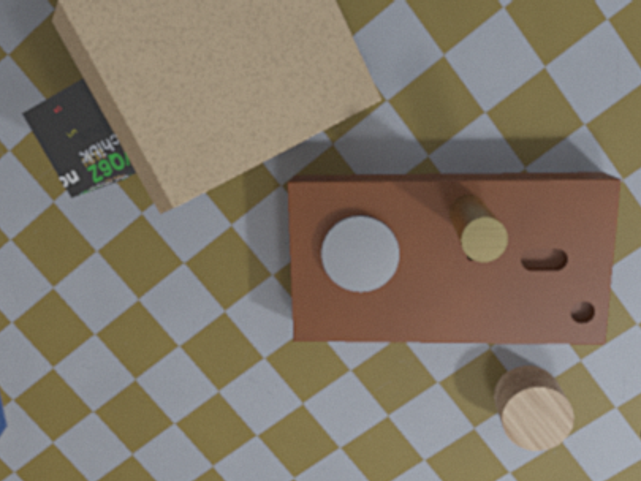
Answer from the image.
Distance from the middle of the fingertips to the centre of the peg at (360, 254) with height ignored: 1.6 inches
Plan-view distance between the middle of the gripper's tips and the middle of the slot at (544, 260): 4.0 inches
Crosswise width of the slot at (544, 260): 0.5 inches
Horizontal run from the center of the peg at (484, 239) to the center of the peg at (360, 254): 2.3 inches
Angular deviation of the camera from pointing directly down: 14°
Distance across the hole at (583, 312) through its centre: 0.5 inches
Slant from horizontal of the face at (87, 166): 0°
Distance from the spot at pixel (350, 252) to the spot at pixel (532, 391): 5.0 inches
